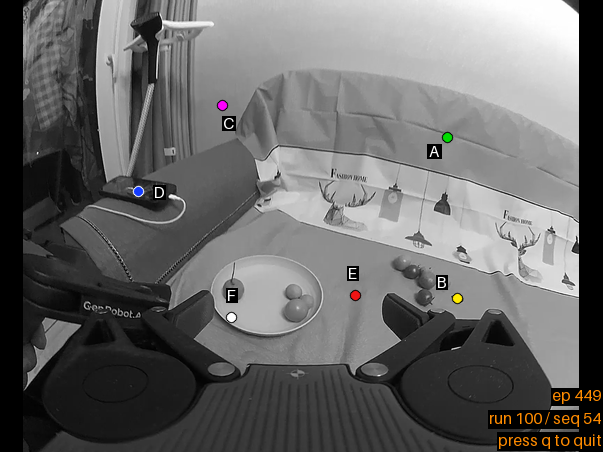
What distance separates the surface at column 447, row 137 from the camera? 0.671 m
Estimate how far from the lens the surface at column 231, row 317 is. 0.412 m
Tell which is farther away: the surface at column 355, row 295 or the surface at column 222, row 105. The surface at column 222, row 105
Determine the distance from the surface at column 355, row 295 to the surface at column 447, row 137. 0.574 m
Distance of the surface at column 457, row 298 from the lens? 0.485 m
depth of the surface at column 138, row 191 0.418 m
